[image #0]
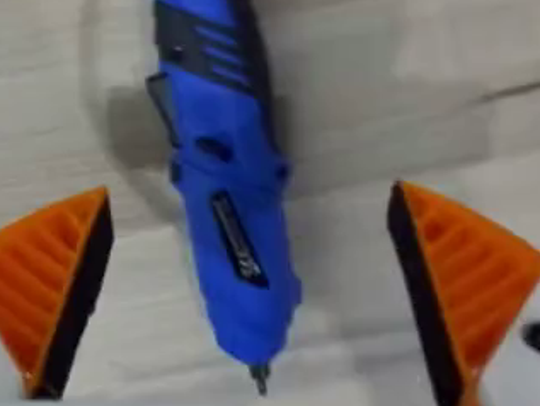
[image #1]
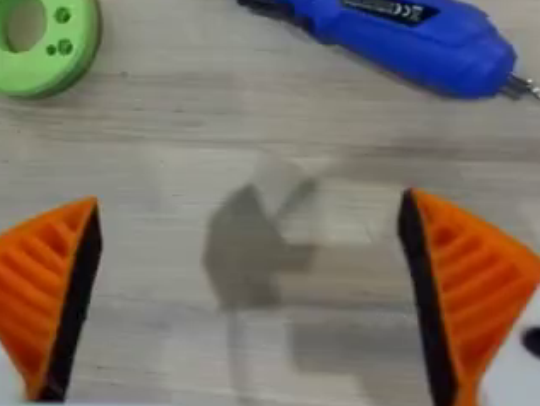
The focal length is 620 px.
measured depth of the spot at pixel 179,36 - 0.373 meters
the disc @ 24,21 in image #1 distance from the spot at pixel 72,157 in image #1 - 0.091 meters
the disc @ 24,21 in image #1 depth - 0.379 meters
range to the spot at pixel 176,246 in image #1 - 0.376 meters
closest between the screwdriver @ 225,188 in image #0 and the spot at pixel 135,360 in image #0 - the screwdriver @ 225,188 in image #0
